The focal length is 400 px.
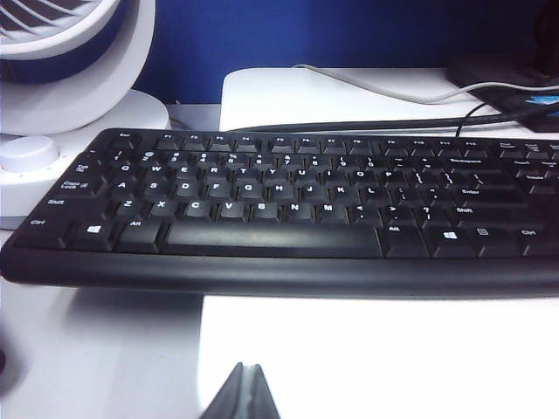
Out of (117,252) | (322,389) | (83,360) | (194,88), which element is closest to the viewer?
(322,389)

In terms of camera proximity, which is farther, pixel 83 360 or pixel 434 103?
pixel 434 103

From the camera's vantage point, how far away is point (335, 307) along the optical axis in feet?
0.600

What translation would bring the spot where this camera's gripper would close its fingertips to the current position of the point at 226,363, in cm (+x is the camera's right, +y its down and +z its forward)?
(-1.5, 2.4, 6.6)

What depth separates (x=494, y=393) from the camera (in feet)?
0.496

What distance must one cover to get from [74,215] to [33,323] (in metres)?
0.086

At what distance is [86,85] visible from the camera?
33.7cm

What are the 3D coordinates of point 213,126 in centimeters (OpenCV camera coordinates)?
(-8.9, -10.2, 48.1)

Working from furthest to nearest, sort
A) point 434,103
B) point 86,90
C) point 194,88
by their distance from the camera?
point 194,88 → point 434,103 → point 86,90

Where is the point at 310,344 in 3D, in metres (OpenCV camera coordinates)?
(0.010, 0.057, 0.168)

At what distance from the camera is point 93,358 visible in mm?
219

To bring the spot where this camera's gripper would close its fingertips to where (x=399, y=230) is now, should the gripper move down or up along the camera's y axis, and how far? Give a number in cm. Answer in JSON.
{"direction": "up", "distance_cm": 2.8}

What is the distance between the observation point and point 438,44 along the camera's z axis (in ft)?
1.668

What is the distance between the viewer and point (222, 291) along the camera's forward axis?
18.3cm

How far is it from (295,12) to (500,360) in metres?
0.436

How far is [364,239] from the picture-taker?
19.8 cm

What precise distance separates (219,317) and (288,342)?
3.3cm

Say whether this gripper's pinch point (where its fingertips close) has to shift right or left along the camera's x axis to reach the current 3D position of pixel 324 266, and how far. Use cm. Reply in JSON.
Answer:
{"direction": "right", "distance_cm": 2.7}

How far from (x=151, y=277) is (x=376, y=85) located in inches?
14.30

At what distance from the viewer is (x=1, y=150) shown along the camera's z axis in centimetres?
28.4

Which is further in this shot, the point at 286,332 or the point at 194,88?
the point at 194,88

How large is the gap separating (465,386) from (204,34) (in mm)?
462

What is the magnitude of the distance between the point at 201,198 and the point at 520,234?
16.6 centimetres

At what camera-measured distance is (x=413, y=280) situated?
7.19 inches

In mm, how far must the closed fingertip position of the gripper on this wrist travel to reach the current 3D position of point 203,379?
70

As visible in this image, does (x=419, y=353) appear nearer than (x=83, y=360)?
Yes

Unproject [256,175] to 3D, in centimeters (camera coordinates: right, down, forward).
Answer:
(-1.9, -2.1, 23.9)
